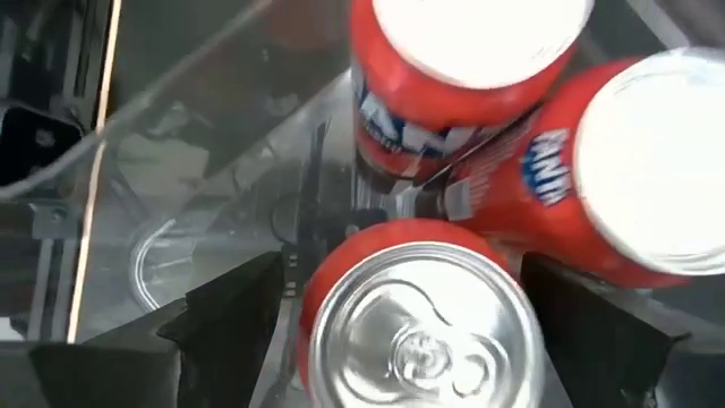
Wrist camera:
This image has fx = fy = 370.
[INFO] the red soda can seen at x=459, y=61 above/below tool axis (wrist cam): Up 57 mm.
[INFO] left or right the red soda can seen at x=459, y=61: Right.
